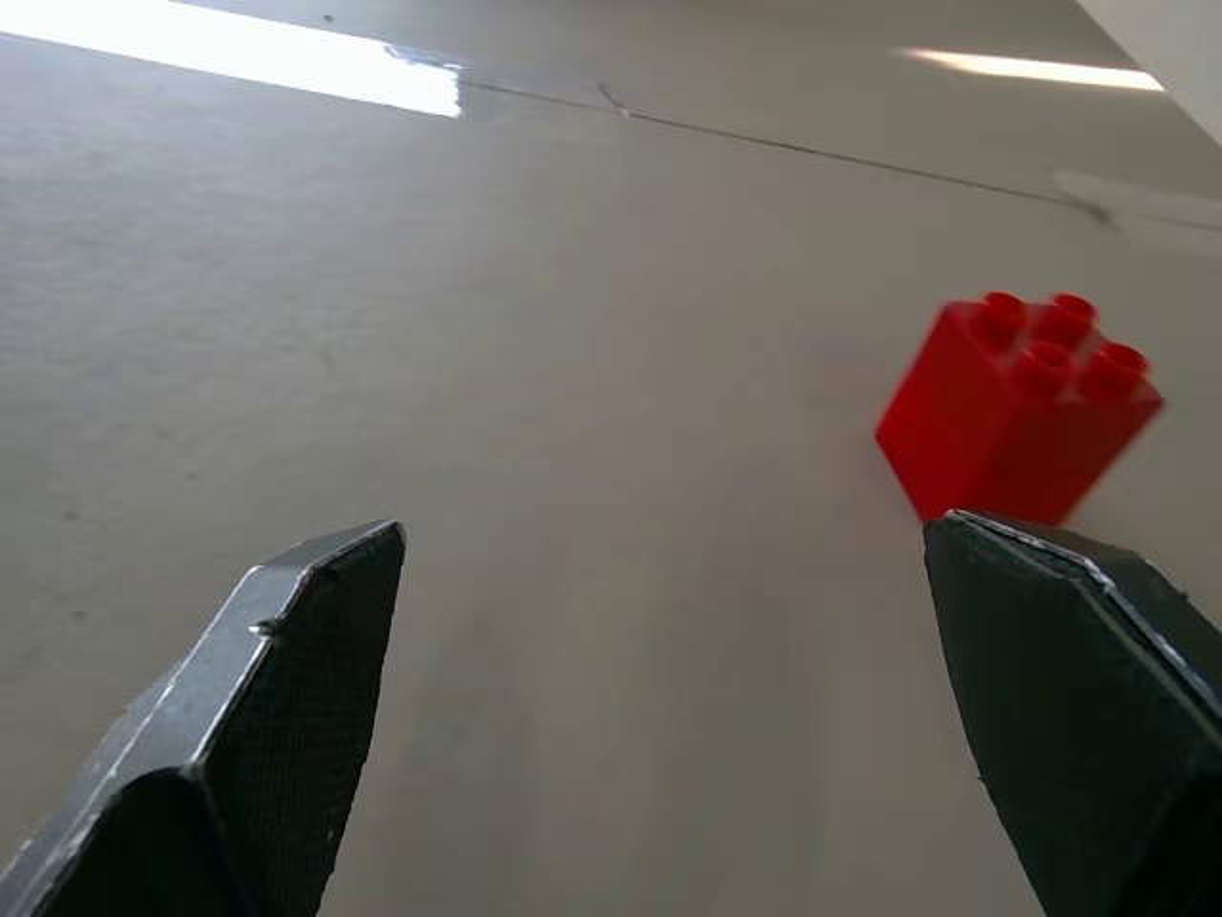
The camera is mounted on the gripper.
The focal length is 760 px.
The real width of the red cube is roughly 5.4 centimeters.
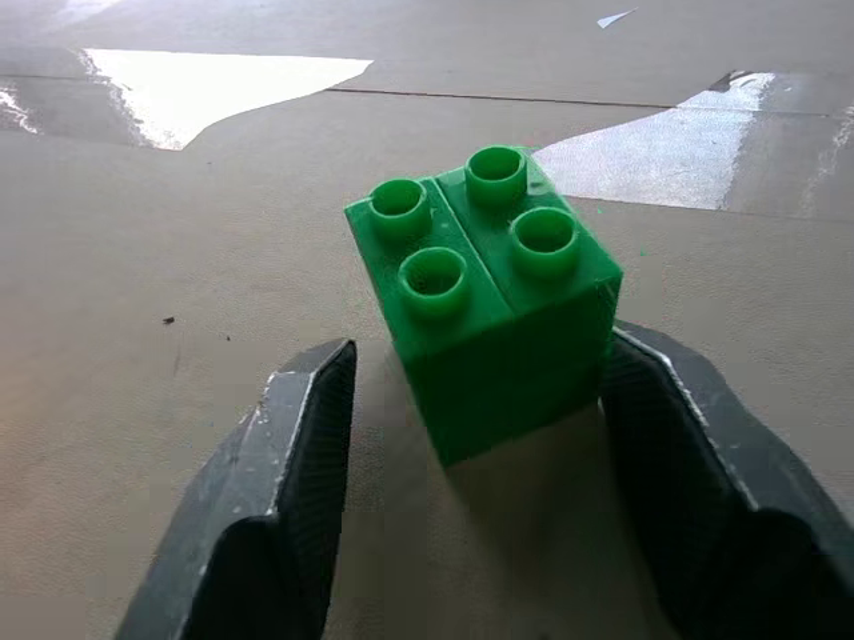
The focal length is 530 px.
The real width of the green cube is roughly 3.4 centimeters.
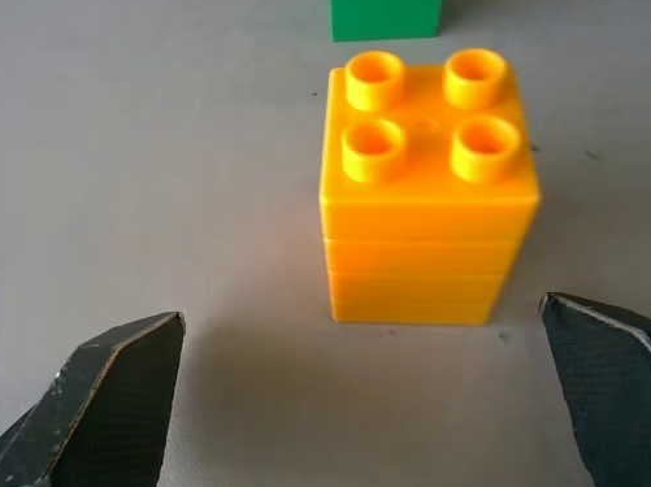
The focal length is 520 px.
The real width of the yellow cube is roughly 3.2 centimeters.
